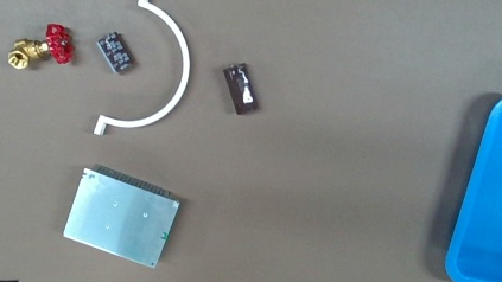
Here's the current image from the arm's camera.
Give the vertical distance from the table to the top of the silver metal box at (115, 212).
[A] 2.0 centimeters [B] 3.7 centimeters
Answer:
B
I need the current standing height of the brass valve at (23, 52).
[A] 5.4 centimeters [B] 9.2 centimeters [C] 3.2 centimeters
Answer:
C
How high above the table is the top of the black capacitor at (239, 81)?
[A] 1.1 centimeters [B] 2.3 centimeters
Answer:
B
